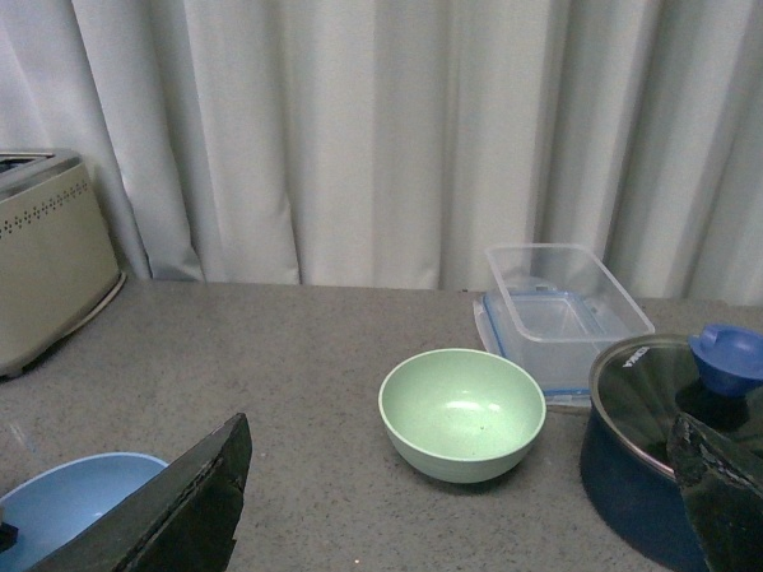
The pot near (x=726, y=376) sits 0.291 m from the gripper's fingertips.
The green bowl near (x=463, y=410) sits 0.382 m from the gripper's fingertips.
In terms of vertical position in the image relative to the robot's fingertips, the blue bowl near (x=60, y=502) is further down.
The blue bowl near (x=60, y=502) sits 0.384 m from the gripper's fingertips.
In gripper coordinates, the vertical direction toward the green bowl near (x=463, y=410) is down.
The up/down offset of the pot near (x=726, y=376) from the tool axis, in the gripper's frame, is 0.125 m down.
